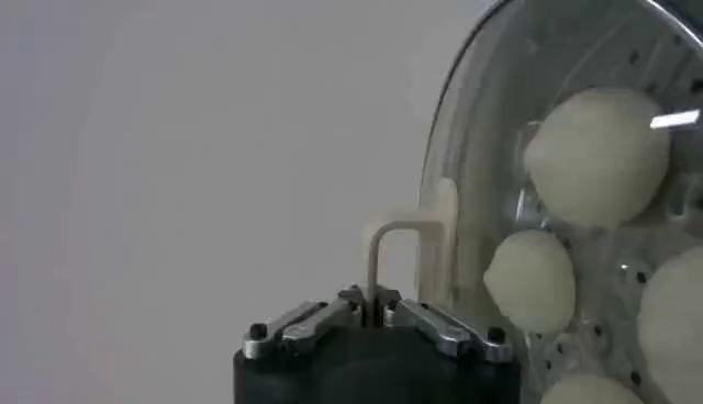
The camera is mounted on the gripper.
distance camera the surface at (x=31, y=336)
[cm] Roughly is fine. 54 cm
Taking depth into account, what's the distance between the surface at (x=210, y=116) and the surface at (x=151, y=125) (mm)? 84 mm
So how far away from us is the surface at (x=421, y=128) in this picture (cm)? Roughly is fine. 51 cm
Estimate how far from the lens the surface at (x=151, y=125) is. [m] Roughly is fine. 0.50 m
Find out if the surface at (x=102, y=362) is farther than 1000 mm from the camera no
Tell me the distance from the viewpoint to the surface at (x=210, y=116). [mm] 500 mm
